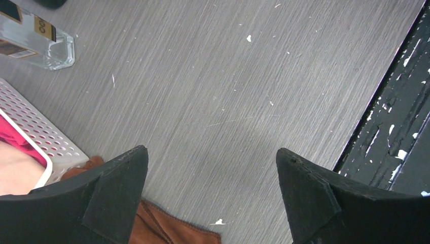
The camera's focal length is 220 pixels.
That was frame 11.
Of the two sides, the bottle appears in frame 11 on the left.
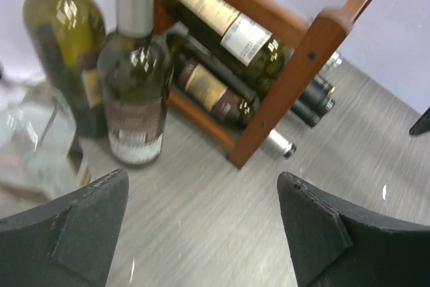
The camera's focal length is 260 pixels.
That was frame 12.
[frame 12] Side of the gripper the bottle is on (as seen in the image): left
